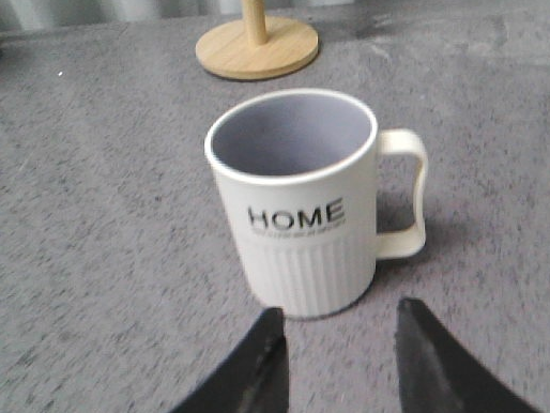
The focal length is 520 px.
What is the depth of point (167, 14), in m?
0.661
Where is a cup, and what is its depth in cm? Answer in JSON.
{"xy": [300, 201], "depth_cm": 21.7}
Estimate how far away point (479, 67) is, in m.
0.480
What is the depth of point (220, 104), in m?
0.463
